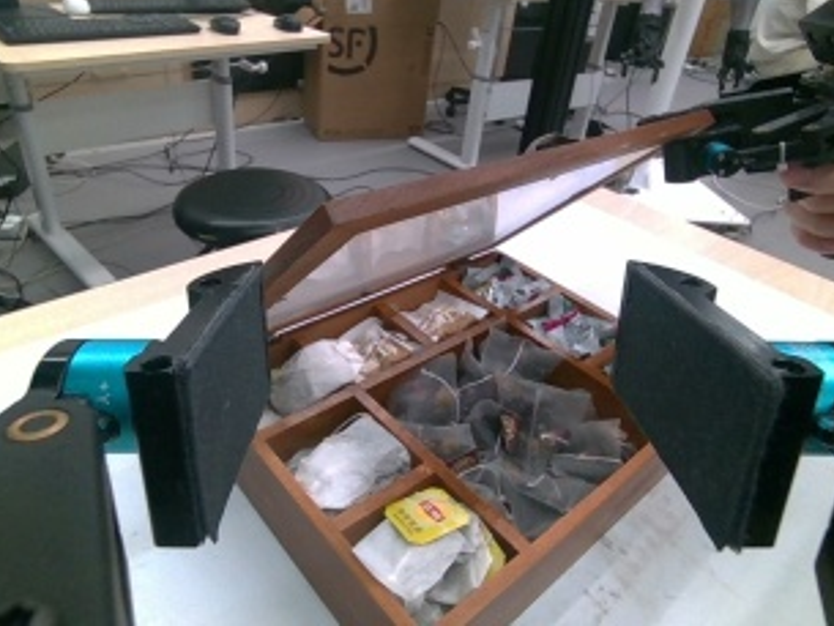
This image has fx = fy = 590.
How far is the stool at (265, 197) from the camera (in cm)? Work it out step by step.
True size ≈ 29.7 cm
Edge pixels: (176, 223), (315, 183)
Size in pixels = sqrt((315 - 176)^2 + (223 - 183)^2) = 145 px
Depth = focal length * true size / size in pixels = 590 * 29.7 / 145 = 120.8 cm
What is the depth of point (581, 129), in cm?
283.7
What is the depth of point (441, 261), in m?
0.414
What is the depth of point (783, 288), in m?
0.594
